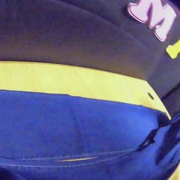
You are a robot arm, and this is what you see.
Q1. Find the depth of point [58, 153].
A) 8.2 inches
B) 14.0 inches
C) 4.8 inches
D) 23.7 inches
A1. A) 8.2 inches

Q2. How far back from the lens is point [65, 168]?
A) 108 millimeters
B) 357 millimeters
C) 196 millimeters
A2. C) 196 millimeters

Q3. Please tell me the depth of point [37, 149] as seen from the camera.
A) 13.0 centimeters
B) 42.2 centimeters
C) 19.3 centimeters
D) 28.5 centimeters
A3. C) 19.3 centimeters

